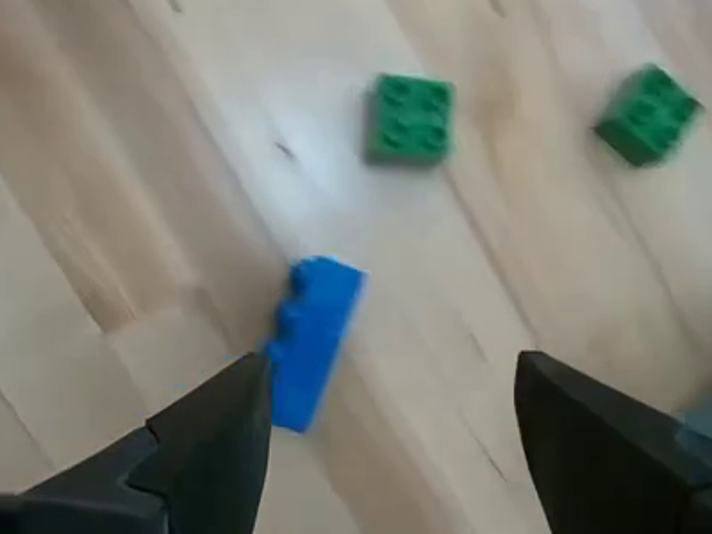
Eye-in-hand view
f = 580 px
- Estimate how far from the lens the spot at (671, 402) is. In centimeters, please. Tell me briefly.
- Somewhere near 28 centimeters.
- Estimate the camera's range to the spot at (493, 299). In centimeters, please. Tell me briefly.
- Roughly 27 centimeters from the viewpoint.
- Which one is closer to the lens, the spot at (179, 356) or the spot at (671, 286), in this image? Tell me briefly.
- The spot at (179, 356).
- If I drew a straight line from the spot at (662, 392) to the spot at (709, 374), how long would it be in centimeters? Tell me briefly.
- It's about 3 centimeters.
